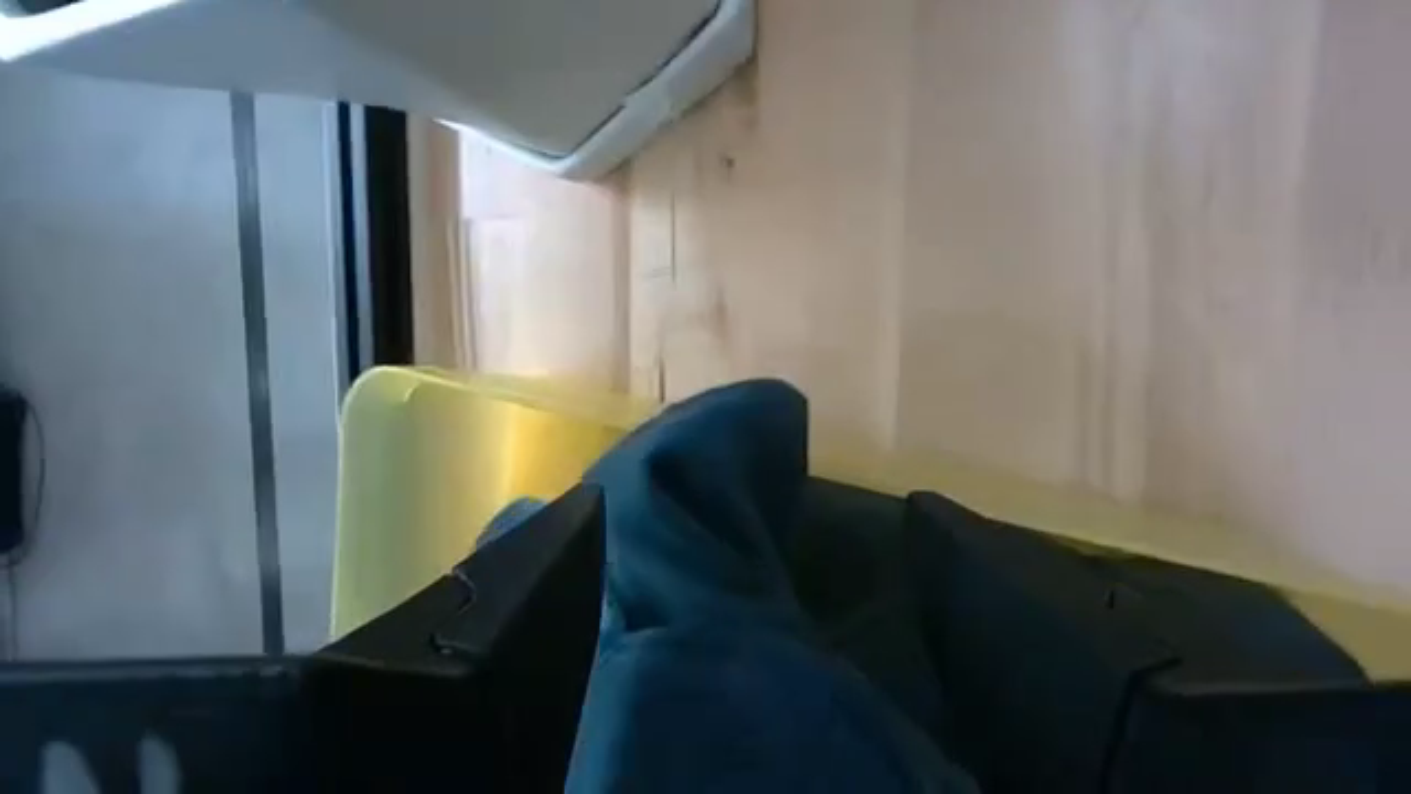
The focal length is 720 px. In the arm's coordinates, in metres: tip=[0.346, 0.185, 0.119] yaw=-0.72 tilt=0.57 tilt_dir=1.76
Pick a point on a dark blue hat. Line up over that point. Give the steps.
Dark blue hat: at (706, 477)
Where the gripper would land: (915, 467)
Offset right in the picture ≈ -0.016 m
Offset up in the picture ≈ 0.007 m
Picture right, in the arm's axes = (cos(yaw), sin(yaw)) = (cos(-0.72), sin(-0.72)) = (0.752, -0.659)
Picture up, in the arm's axes = (-sin(yaw), cos(yaw)) = (0.659, 0.752)
Move = offset right × picture right + offset up × picture up = -0.016 × (0.752, -0.659) + 0.007 × (0.659, 0.752) = (-0.007, 0.016) m
Goal = tip + move = (0.346, 0.185) + (-0.007, 0.016) = (0.339, 0.201) m
Distance to move = √((-0.007)² + 0.016²) = 0.017 m
Lined up to begin with (within 0.02 m)? 0.017 < 0.02, so yes
